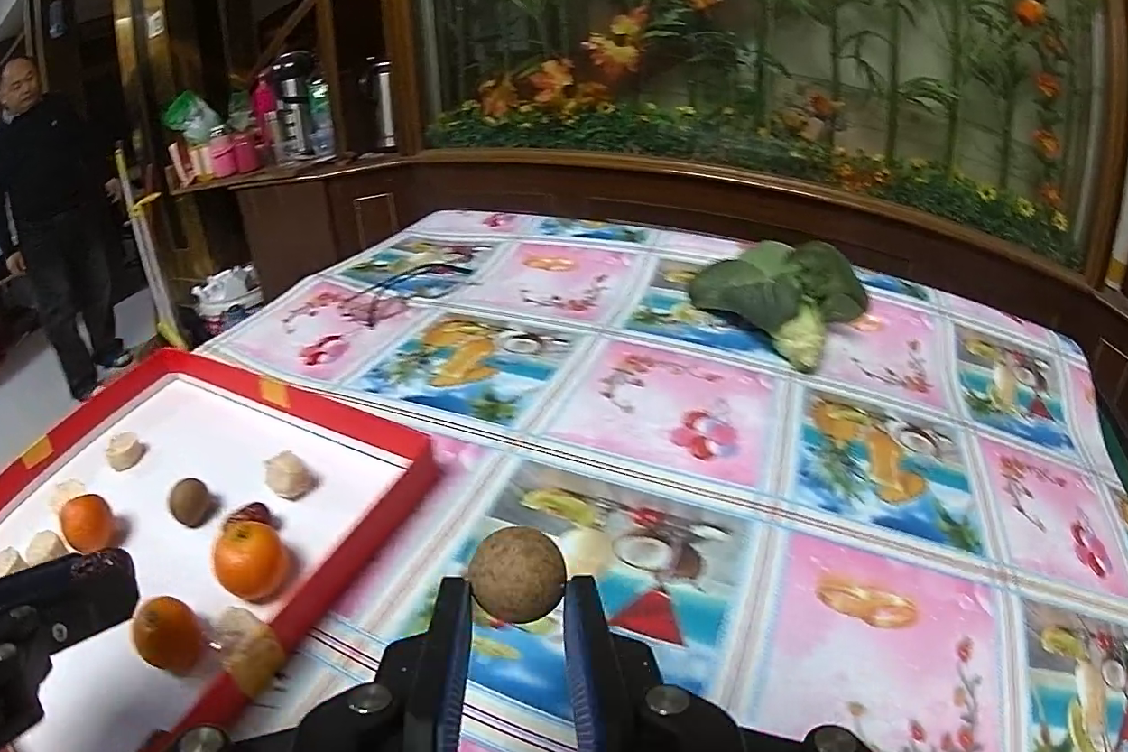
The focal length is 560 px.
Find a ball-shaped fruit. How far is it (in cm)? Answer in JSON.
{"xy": [518, 574], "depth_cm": 11.4}
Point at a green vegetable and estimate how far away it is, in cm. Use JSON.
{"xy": [781, 294], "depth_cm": 34.7}
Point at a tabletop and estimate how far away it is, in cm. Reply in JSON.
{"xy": [881, 637], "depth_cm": 19.0}
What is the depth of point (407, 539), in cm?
25.5
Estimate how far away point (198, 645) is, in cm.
19.2
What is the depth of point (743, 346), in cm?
38.2
